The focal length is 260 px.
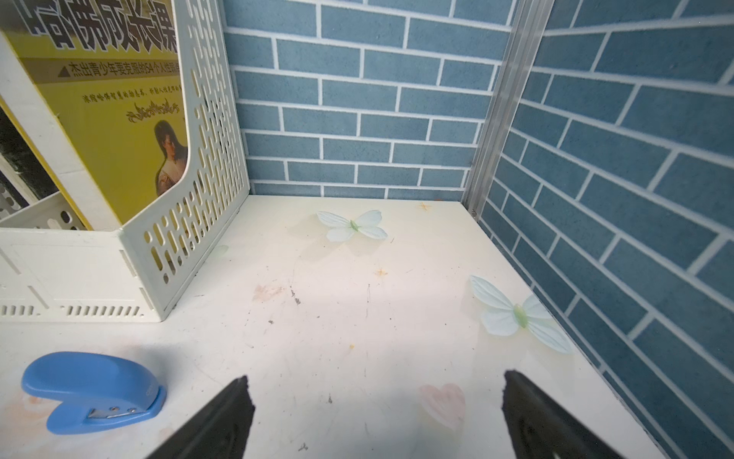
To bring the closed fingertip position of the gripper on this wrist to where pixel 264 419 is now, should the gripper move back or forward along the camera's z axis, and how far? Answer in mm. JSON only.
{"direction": "forward", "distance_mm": 88}

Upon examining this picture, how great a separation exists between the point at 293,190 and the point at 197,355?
12.70 inches

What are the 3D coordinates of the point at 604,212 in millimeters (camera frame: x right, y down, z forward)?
(279, -25, 303)

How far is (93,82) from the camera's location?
20.2 centimetres

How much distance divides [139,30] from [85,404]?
292mm

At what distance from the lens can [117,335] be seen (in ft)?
0.73

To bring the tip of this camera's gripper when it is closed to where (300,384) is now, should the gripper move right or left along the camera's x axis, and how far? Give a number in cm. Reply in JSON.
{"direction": "left", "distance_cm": 5.4}

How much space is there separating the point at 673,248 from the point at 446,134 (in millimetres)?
321

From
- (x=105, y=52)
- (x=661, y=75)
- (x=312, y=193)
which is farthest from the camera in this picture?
(x=312, y=193)

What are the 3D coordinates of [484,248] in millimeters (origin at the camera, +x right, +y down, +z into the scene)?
(180, 19, 397)

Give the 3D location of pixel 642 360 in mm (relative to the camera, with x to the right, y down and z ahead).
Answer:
(281, 119, 263)

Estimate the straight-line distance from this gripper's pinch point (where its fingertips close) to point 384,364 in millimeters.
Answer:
144

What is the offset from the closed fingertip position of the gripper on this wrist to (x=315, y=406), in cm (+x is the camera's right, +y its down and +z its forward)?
(-4.0, 7.0, 10.0)

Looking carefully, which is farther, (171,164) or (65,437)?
(171,164)

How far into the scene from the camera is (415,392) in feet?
0.69

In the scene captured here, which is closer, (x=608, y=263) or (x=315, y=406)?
(x=315, y=406)

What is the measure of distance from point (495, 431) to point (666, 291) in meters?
0.21

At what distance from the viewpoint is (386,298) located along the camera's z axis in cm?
28.9

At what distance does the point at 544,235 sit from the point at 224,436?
0.44 meters

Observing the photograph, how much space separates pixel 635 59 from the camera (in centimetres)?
27.3

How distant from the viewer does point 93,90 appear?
0.20 m

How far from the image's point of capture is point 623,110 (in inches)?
11.25

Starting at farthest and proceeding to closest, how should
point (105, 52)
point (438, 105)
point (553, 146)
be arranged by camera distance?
point (438, 105) > point (553, 146) > point (105, 52)

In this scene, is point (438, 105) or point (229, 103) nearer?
point (229, 103)

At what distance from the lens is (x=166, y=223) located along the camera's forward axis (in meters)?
0.23

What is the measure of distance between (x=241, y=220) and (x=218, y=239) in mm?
58

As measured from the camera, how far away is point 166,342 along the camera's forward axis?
0.22 metres
